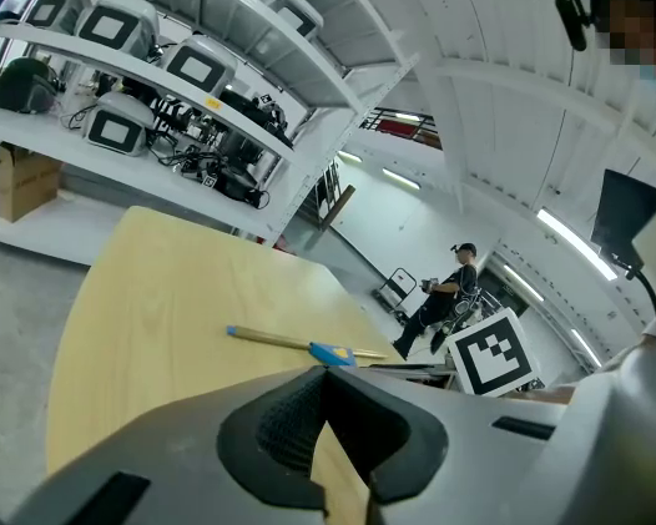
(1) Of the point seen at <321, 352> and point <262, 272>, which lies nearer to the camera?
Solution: The point seen at <321, 352> is the nearer one.
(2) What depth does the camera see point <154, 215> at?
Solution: Point <154, 215> sits about 29.8 centimetres away.
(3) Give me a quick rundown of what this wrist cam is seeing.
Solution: A tilted wide-angle view of a white workshop, with the gripper's dark jaws over a light wood table that has a thin tan stick and a blue item on it. Metal shelves on the left hold devices with black square outlines on them, plus cables and a cardboard box. A person in dark clothes and a cap is in the background.
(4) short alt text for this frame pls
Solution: Gripper over a wooden table in a workshop
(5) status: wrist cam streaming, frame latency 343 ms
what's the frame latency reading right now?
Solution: Frame latency is 343 ms.
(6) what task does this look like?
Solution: It looks like the gripper is being lined up to handle the items on the wood table.
